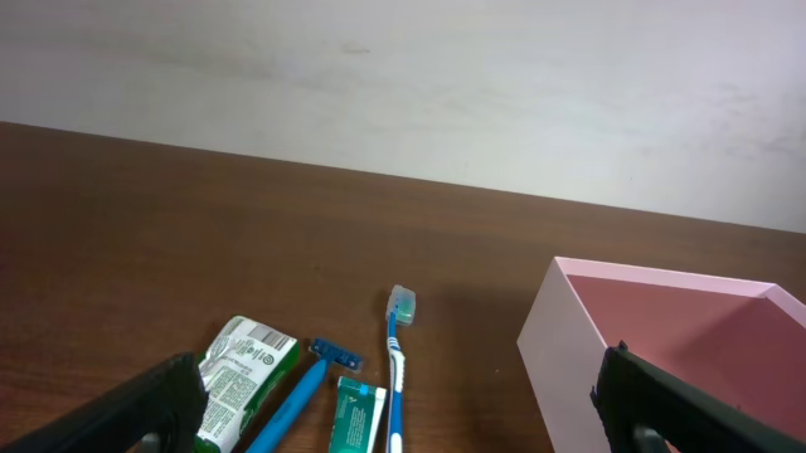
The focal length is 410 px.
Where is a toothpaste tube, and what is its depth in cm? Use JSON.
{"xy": [362, 398], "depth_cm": 27.1}
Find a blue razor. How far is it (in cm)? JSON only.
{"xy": [331, 354], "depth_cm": 29.9}
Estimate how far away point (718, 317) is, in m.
0.345
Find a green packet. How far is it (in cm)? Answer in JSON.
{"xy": [249, 357], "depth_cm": 25.7}
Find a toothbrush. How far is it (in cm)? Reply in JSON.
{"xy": [401, 300], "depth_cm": 36.0}
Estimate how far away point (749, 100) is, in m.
0.584
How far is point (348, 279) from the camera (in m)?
0.393
